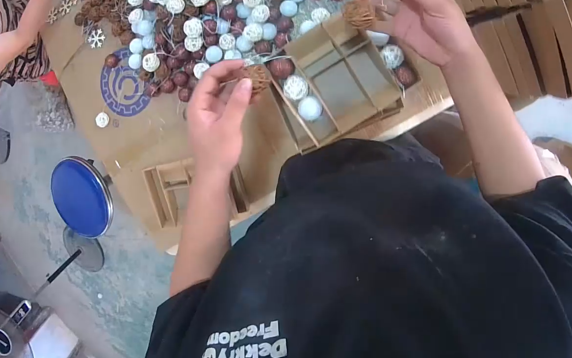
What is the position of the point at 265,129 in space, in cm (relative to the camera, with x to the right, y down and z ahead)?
(-4.9, -11.6, 70.6)

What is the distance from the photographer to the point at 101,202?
0.932m

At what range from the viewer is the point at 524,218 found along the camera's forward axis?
23.0cm

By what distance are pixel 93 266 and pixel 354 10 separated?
2176mm

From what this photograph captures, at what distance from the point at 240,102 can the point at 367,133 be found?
441 mm

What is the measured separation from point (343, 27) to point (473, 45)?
21.3cm

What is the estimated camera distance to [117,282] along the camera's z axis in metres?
1.785

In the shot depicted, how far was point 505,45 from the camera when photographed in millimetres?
417

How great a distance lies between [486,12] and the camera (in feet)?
1.387

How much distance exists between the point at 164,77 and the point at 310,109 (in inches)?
16.13

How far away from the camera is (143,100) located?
70.2cm

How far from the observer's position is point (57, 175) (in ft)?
3.037

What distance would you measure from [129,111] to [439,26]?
2.406 ft

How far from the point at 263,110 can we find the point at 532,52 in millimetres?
591

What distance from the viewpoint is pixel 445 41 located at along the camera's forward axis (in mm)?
283

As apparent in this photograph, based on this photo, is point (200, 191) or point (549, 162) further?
point (549, 162)

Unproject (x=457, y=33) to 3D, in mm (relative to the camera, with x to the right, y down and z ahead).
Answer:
(191, -164, 270)

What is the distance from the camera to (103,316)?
1.898 m

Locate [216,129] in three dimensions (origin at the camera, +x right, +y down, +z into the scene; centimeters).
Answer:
(-7.8, -5.6, 33.1)
